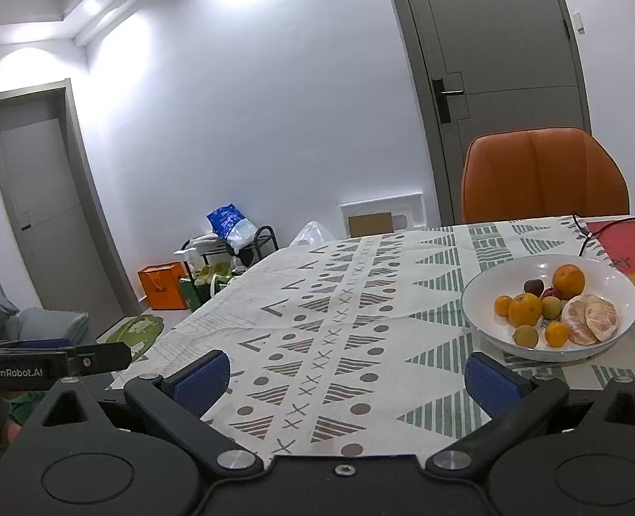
With the spot at (x=44, y=163) as zero, what's the depth of the spot at (x=115, y=177)? Answer in m. A rough figure will do.
0.4 meters.
Please estimate how far the spot at (x=44, y=163) lies from the spot at (x=383, y=133). Answer in m. A rough figure will do.
2.5 meters.
Range to the spot at (x=383, y=133)? Answer in m. A rough figure will do.
1.8 meters.
How much distance separates the camera from the spot at (x=136, y=287)? Answer in m. A rough figure will do.
2.8 meters.
How far back from the spot at (x=285, y=112) is the spot at (x=171, y=189) along the optical axis? Answer in m. A rough figure will do.
0.5 meters.
